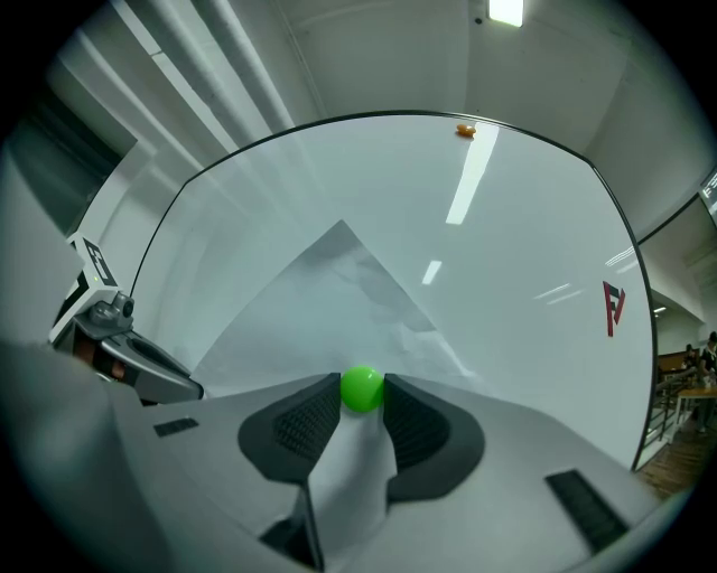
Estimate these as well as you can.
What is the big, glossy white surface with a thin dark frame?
It looks like a whiteboard.

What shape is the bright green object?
Round, like a ball

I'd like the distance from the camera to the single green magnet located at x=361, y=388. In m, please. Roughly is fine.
It's roughly 0.10m from the lens.

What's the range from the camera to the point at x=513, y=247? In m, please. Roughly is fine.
Estimated at 0.11m.

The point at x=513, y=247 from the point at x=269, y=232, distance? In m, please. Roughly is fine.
Somewhere around 0.24m.

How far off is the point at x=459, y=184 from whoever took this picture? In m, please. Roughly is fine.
0.14m.

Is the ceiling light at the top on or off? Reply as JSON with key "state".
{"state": "on"}

